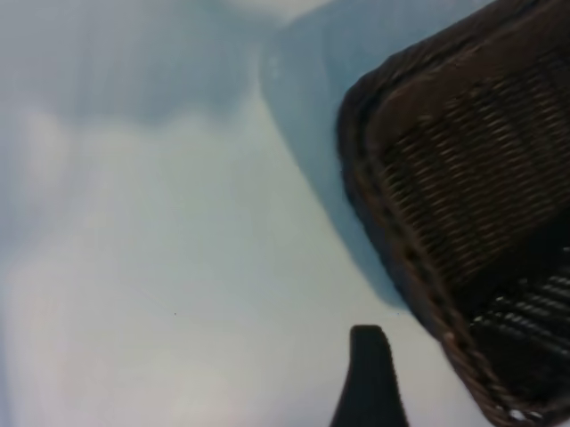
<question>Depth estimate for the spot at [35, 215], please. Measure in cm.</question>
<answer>26.5</answer>
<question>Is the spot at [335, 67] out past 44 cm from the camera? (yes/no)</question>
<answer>No</answer>
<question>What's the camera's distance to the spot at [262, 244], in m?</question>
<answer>0.297</answer>
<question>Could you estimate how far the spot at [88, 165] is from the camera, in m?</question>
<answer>0.272</answer>
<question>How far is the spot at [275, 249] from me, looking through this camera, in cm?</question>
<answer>29.9</answer>
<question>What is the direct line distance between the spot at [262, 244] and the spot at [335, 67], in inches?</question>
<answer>5.0</answer>
